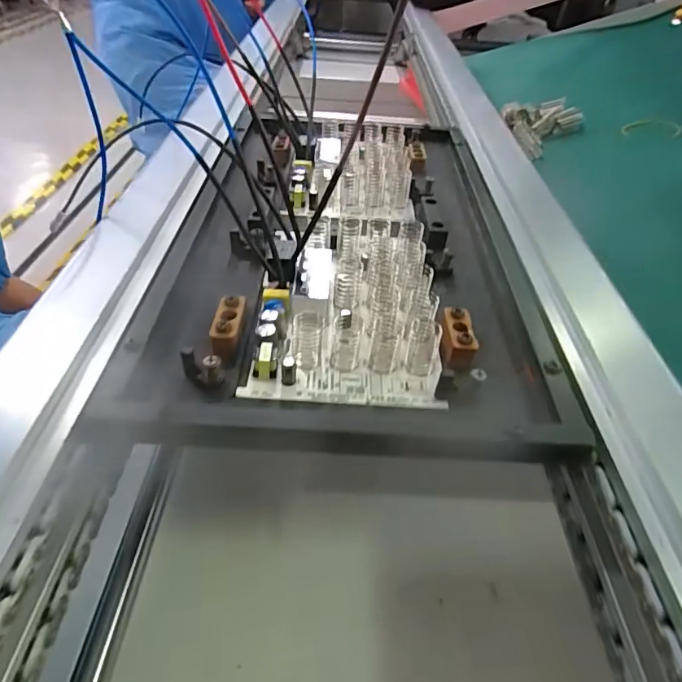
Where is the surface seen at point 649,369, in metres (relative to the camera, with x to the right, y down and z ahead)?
(0.145, 0.013, 0.221)

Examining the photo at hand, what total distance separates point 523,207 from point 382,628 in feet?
0.929

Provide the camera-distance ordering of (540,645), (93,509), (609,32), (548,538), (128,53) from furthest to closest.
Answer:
(128,53)
(609,32)
(548,538)
(540,645)
(93,509)

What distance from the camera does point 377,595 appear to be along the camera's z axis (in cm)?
25.1

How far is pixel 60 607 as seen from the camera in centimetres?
17.1

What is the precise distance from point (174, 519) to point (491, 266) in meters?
0.229

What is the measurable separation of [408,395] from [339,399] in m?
0.031

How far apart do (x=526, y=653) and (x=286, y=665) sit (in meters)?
0.118

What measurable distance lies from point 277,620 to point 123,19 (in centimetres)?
131.0

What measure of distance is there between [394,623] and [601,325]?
188mm

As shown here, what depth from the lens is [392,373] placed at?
0.704 feet

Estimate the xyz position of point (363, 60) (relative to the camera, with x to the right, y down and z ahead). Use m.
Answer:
(0.051, -0.633, 1.060)

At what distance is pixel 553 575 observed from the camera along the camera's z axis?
25.0 centimetres

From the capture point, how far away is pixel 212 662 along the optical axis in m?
0.227

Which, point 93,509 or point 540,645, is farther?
point 540,645

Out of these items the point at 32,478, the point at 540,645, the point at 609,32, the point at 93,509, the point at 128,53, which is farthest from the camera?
the point at 128,53

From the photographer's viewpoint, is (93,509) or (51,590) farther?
(93,509)

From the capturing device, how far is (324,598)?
0.817 feet

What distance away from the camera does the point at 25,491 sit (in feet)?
0.535

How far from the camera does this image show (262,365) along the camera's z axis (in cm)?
20.9

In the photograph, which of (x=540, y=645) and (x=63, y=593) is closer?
(x=63, y=593)

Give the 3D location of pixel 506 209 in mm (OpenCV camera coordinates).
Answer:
(117, -93, 330)

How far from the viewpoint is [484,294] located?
0.262m
